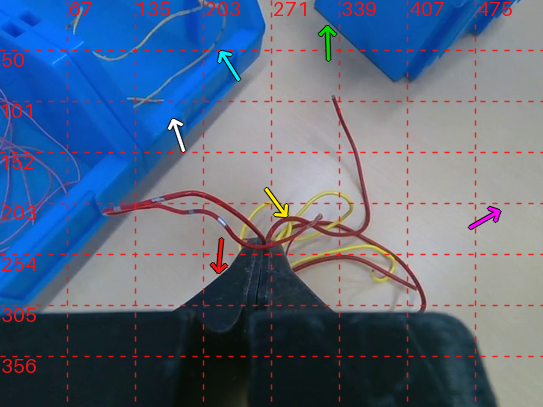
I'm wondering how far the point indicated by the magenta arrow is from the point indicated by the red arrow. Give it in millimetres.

263

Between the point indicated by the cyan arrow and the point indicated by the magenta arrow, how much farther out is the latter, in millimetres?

53

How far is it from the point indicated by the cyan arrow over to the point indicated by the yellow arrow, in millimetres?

135

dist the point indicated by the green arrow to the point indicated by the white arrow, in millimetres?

236

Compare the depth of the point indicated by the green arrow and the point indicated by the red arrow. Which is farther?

point indicated by the green arrow

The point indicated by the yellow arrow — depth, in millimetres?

292

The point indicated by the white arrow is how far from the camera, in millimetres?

247

